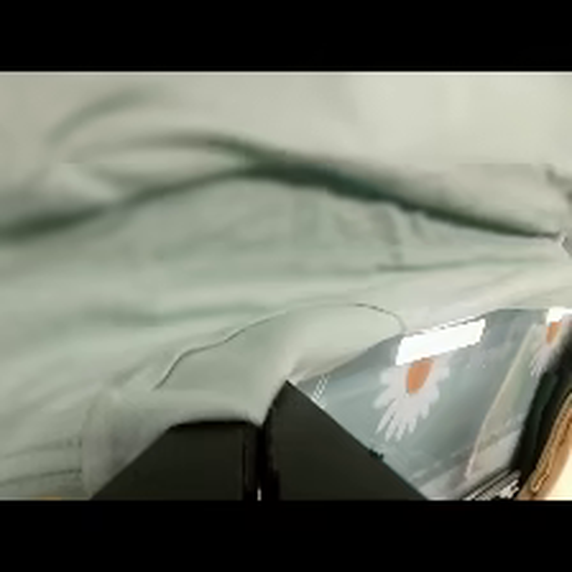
depth to point (358, 394) ... 43.8cm
point (52, 172) range from camera ... 22.0cm
point (473, 399) camera distance ... 60.0cm
